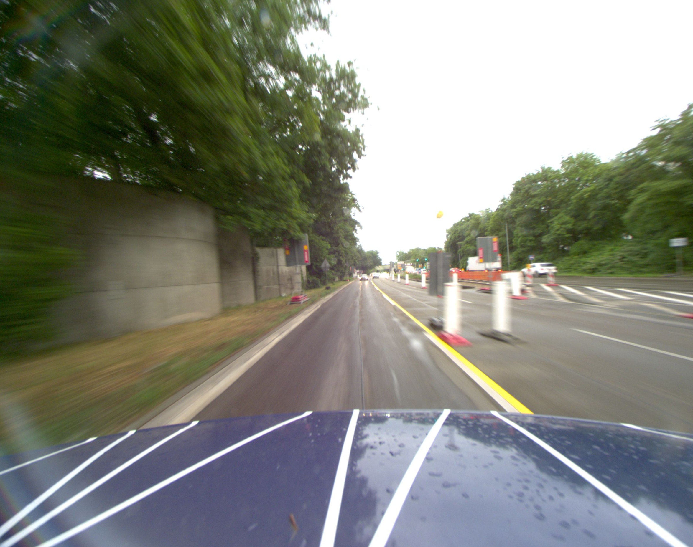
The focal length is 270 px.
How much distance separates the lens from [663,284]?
15956 millimetres

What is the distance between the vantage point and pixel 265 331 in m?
7.29

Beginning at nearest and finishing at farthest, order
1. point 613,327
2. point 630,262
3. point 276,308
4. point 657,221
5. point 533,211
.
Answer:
1. point 613,327
2. point 276,308
3. point 630,262
4. point 657,221
5. point 533,211

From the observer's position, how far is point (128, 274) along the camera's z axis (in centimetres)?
766

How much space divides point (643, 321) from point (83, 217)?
50.9 feet

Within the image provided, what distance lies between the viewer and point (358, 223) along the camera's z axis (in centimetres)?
5265

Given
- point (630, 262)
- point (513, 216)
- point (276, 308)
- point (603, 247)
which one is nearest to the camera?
point (276, 308)

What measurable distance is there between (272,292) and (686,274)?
32499 millimetres

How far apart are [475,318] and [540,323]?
184 cm

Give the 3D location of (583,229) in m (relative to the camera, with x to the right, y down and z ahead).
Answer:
(29.67, -5.54, 32.54)

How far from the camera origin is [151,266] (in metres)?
8.01

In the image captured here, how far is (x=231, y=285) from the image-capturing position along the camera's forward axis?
12964 millimetres

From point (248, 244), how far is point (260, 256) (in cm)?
637

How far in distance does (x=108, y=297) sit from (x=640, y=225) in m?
36.4

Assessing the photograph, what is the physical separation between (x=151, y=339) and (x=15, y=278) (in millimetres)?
3265

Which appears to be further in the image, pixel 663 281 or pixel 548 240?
pixel 548 240

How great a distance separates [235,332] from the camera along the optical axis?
7.34m

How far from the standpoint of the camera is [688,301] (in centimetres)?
959

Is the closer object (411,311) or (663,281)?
(411,311)

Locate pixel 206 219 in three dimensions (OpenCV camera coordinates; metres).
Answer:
(-5.09, -1.96, 9.97)

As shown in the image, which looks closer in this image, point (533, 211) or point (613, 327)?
point (613, 327)

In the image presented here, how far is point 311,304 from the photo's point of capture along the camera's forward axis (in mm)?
13387

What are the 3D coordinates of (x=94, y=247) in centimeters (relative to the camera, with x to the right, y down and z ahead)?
(-661, -67, 730)
